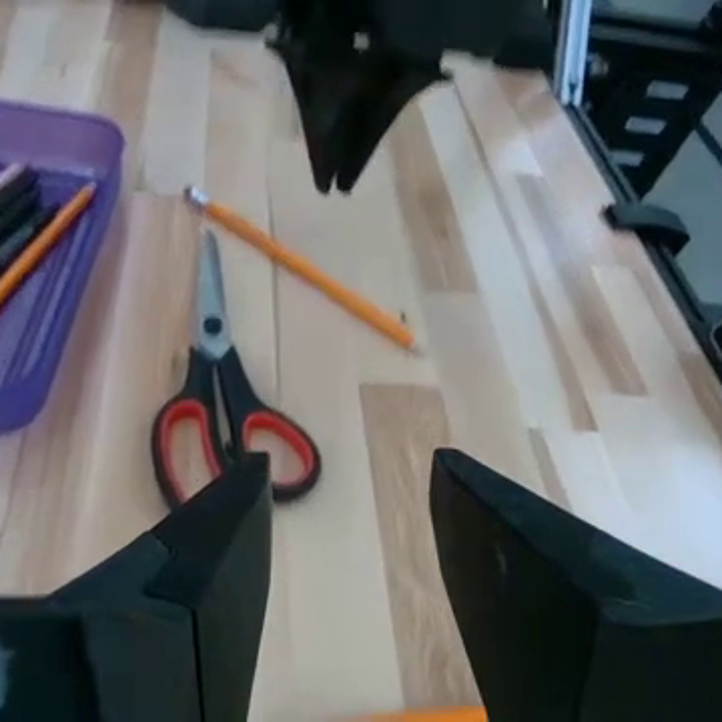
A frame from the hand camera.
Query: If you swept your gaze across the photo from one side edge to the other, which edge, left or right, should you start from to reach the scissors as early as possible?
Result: left
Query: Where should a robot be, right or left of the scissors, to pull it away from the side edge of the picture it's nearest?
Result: right
